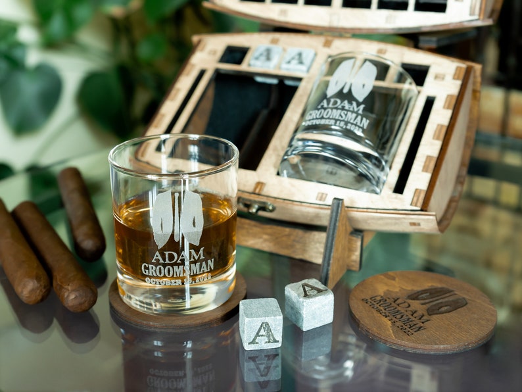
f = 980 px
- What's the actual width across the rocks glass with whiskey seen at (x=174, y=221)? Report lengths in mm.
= 73
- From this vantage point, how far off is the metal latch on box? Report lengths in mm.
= 681
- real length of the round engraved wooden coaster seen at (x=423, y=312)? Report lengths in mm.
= 92
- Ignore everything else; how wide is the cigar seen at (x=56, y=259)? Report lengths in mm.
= 18
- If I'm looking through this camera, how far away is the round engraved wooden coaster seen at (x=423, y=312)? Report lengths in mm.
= 606
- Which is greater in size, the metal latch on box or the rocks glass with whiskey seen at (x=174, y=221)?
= rocks glass with whiskey
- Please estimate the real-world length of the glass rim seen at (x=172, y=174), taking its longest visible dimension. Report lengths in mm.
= 80
